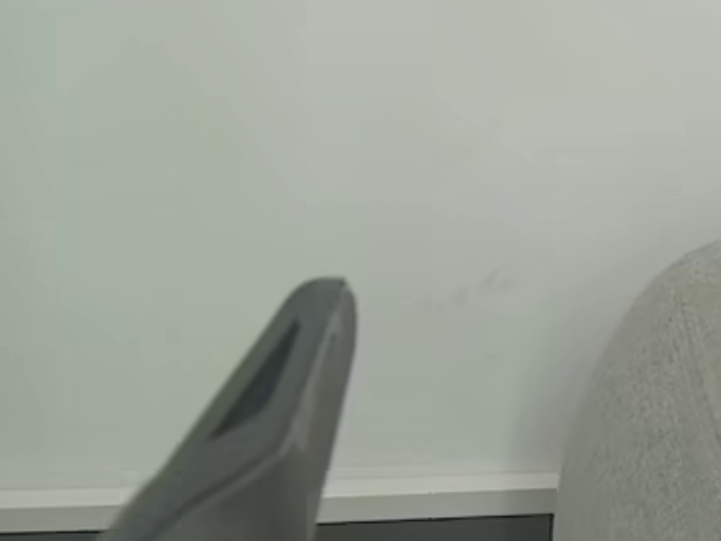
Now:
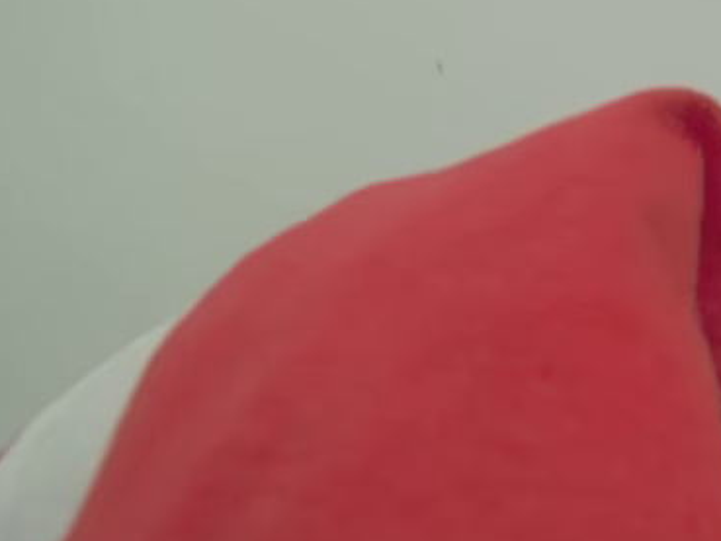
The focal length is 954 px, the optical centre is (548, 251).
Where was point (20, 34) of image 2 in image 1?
out of view
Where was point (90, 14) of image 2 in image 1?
out of view
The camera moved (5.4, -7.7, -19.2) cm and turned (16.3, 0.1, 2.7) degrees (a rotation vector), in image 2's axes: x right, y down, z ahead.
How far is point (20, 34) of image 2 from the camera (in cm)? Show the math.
Same point in image 1: out of view, so can't triangulate
Estimated depth ≈ 59.5 cm
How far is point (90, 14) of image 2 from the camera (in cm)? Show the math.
Same point in image 1: out of view, so can't triangulate
Estimated depth ≈ 59.6 cm
